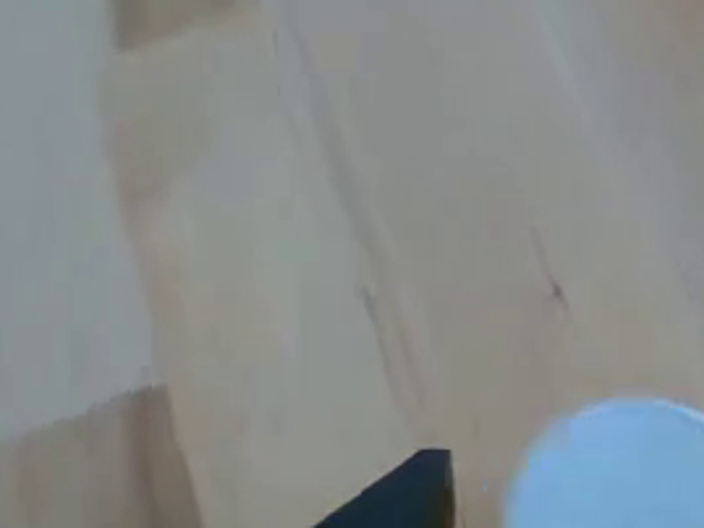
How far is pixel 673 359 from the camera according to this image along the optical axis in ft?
0.45

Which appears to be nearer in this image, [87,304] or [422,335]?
[422,335]

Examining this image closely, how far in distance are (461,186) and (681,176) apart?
0.132 ft

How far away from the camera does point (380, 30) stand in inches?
6.82

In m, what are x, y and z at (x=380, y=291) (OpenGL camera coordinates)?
(0.006, -0.005, -0.156)

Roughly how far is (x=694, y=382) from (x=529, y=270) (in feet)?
0.12

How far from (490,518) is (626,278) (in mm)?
48

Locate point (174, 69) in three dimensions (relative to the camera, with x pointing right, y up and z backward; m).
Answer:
(-0.034, 0.038, -0.184)

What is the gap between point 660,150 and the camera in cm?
14.8

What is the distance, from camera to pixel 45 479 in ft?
0.54

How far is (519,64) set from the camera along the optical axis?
162 mm

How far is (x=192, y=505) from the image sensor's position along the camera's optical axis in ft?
0.51

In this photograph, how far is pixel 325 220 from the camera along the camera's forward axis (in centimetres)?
16.4

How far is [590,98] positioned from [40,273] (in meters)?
0.11

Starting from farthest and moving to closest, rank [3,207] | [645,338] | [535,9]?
[3,207], [535,9], [645,338]

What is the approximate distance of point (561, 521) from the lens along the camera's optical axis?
85 millimetres

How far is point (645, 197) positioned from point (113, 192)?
0.10m

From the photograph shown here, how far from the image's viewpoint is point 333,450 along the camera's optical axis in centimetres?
15.0

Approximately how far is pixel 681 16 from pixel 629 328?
61 mm

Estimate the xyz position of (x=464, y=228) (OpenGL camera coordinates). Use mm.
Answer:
(21, 6, -155)

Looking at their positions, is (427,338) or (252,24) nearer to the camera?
(427,338)

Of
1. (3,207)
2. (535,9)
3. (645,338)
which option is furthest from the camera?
(3,207)
